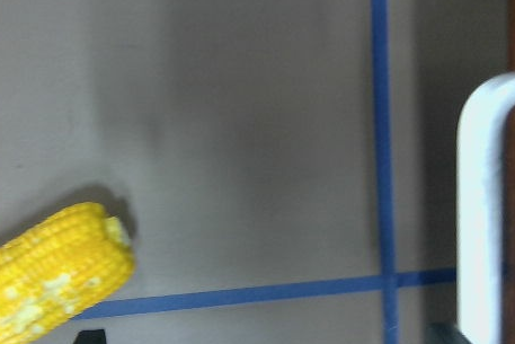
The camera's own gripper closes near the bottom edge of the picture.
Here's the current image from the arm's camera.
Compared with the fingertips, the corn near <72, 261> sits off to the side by 8.8 centimeters to the left.
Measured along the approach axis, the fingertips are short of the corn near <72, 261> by 10.0 centimeters.
